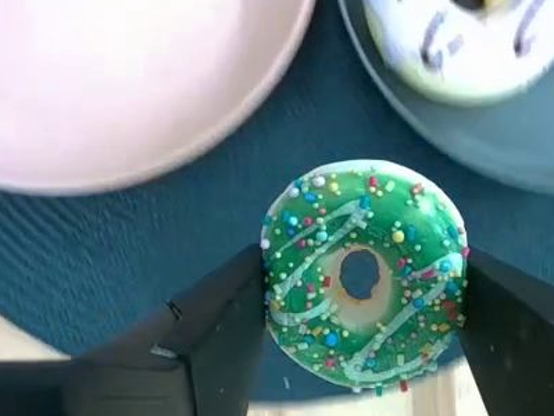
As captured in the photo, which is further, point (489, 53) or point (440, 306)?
point (489, 53)

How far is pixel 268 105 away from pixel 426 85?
6.8 cm

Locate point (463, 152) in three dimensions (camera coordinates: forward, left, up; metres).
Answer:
(0.175, -0.075, 0.022)

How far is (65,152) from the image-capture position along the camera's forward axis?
0.631 ft

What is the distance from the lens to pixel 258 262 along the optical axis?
97 millimetres

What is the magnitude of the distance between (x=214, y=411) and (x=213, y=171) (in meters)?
0.136

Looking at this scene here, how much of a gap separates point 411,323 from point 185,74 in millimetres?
147

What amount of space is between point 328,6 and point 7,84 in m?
0.140

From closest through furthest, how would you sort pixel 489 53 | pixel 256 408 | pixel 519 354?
pixel 519 354 → pixel 489 53 → pixel 256 408

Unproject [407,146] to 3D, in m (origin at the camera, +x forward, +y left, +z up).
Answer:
(0.192, -0.057, 0.027)

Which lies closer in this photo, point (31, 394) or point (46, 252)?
point (31, 394)

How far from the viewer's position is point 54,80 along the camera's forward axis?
0.652 feet

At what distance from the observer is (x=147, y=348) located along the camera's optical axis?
63mm

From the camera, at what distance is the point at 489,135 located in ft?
0.592

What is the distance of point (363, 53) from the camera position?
0.574 feet

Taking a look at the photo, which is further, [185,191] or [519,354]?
[185,191]

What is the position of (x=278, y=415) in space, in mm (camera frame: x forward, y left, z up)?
(195, -1, -88)

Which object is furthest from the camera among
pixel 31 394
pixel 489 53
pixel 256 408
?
pixel 256 408

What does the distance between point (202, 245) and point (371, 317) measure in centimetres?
11.3

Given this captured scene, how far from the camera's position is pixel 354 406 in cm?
19.3

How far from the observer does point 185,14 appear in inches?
7.66

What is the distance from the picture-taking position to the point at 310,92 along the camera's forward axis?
7.71 inches

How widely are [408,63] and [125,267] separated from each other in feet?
0.467
